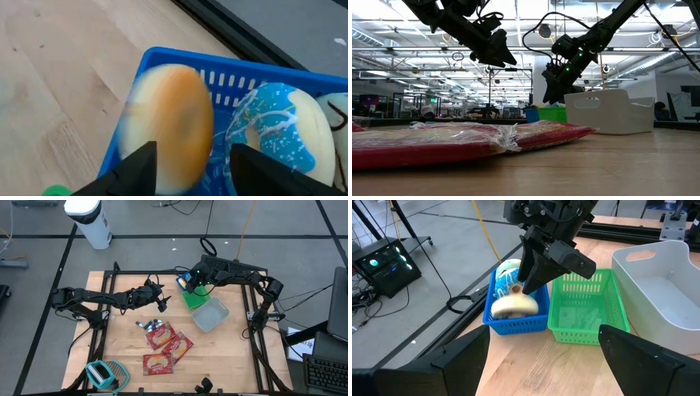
If we only count the gripper's forward direction, how far is the bun at [168, 127] from the fingertips? Roughly is fine. 2 cm
Compute the x-y correction (end-effector frame, no approach) needed to point the gripper at the bun at [168, 127]. Roughly is fine. 1 cm left and 0 cm up
